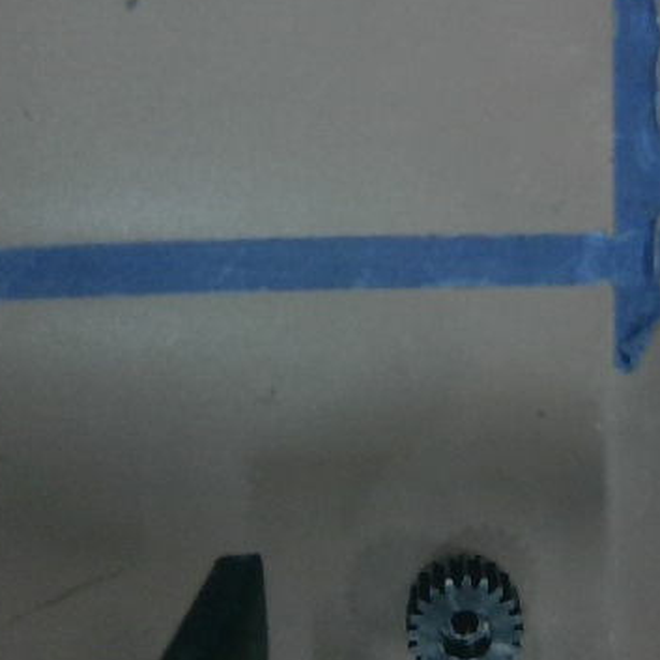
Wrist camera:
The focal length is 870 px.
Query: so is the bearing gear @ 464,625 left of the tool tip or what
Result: Yes.
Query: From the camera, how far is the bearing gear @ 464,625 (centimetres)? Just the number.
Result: 16.4
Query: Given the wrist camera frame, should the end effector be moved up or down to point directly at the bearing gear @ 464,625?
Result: down
